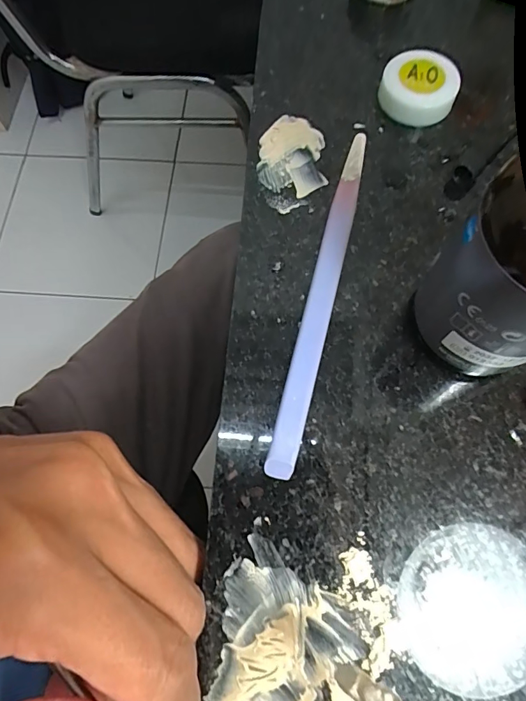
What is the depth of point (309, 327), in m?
0.159
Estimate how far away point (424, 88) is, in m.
0.179
